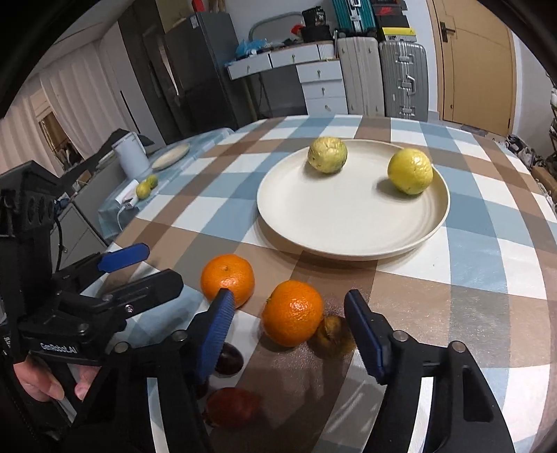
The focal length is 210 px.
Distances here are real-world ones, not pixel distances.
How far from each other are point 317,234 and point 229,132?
43.30 inches

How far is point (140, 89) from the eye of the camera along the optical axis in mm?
2076

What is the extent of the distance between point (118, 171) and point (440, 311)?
1686 mm

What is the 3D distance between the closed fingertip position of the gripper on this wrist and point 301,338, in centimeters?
3.3

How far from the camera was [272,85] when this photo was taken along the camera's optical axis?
6.685ft

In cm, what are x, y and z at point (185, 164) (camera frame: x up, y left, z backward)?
(33.7, 45.8, -83.2)

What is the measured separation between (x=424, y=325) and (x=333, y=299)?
0.275 ft

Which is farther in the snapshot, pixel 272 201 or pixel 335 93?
pixel 335 93

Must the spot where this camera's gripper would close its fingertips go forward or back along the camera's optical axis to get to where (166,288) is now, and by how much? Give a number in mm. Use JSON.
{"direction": "back", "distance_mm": 24}

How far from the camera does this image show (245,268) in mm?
186

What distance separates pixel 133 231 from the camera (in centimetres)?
34.3

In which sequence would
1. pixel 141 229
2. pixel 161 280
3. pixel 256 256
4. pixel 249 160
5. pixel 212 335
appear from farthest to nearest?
pixel 249 160
pixel 141 229
pixel 256 256
pixel 161 280
pixel 212 335

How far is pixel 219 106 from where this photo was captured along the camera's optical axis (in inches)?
80.77

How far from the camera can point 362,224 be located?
0.735 ft

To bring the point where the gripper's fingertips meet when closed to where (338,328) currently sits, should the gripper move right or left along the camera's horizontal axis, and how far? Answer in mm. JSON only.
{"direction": "right", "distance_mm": 33}

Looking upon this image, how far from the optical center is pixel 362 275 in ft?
0.615

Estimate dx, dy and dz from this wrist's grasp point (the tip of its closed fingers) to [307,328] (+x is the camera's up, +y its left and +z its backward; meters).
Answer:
(-0.023, -0.012, -0.008)

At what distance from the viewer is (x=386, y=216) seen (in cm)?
22.4

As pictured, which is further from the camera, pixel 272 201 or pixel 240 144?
pixel 240 144

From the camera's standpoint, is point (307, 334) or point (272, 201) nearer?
point (307, 334)

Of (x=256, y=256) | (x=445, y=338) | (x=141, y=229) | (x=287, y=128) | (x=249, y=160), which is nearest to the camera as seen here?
(x=445, y=338)

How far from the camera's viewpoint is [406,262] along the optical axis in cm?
18.3

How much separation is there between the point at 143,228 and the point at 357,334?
40.2 cm

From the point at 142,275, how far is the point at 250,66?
7.565ft

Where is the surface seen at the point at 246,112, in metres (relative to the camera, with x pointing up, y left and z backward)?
(1.553, 0.507, -2.230)

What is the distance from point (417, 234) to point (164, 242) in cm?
33.8

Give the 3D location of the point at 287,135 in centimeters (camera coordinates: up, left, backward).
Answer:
(25.4, 0.3, -47.3)
